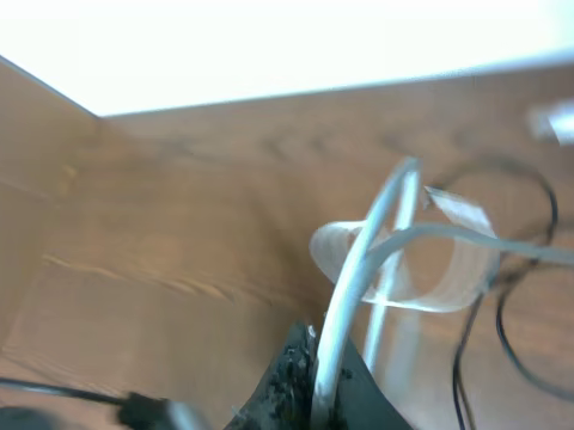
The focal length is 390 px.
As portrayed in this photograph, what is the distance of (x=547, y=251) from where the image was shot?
397 mm

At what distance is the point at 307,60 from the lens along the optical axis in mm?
565

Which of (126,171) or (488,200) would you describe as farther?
(126,171)

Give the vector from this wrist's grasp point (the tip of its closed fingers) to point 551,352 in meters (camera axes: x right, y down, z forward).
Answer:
(0.255, 0.101, 0.270)

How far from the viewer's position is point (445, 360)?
1.337 ft

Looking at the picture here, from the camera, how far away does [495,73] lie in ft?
1.617

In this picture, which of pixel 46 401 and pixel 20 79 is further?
pixel 20 79

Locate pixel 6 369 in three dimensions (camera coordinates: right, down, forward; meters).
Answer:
(-0.540, 0.299, 0.769)

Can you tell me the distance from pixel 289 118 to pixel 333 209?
0.189 m

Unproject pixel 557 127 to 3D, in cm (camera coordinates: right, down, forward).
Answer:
(31.6, -10.3, 43.4)

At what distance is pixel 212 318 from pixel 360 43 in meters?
0.436

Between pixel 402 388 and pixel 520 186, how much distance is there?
265 millimetres

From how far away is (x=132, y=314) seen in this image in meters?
0.658

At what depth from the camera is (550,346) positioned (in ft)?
1.205

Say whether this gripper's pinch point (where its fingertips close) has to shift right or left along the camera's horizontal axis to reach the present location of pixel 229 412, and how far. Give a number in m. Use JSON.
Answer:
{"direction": "left", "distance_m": 0.079}

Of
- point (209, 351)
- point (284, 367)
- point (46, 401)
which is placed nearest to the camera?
point (284, 367)

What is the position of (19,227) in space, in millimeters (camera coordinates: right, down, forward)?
(-572, 27, 853)

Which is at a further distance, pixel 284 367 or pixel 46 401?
pixel 46 401

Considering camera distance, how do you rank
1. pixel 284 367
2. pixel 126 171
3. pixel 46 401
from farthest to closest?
1. pixel 126 171
2. pixel 46 401
3. pixel 284 367

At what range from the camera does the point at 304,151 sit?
0.599 m

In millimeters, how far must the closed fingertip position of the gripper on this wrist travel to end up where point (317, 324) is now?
411

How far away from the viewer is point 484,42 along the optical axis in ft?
1.508

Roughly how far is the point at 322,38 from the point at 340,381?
0.523m

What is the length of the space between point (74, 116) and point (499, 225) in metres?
0.932

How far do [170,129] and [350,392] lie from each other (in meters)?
0.786

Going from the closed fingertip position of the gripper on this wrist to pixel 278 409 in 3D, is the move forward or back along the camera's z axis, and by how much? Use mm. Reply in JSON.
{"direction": "back", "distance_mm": 35}

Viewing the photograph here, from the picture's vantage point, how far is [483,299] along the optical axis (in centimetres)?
41.0
